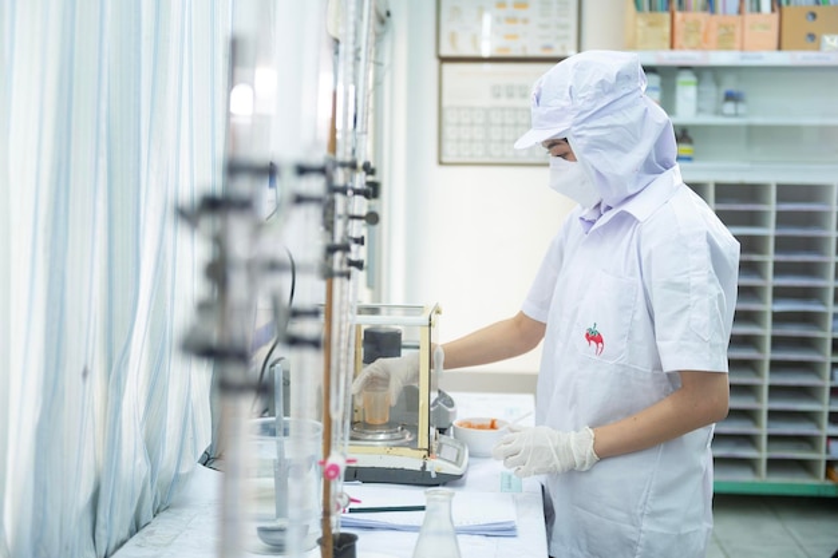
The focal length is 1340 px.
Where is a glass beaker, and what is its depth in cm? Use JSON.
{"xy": [283, 486], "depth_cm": 217.3}
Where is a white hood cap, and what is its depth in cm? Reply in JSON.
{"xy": [604, 121], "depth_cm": 260.3}
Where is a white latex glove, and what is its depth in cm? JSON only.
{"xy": [545, 451], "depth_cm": 258.4}
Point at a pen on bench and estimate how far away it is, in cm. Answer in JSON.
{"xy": [384, 509], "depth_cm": 249.5}
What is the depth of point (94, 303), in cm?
216.0
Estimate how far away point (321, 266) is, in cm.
194.4
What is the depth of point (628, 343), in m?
2.596
